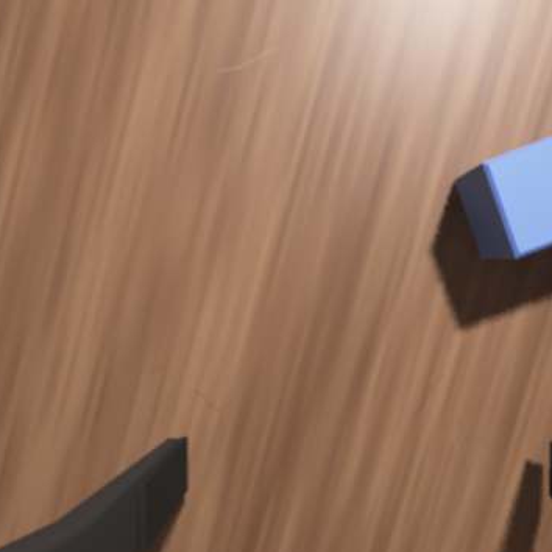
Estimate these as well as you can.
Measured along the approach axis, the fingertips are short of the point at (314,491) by 1.1cm.
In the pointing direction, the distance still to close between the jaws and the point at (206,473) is 1.0cm.
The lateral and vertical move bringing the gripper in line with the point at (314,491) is 1.6cm to the left and 1.2cm down.
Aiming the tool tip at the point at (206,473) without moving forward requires 5.0cm to the left and 0.6cm down.
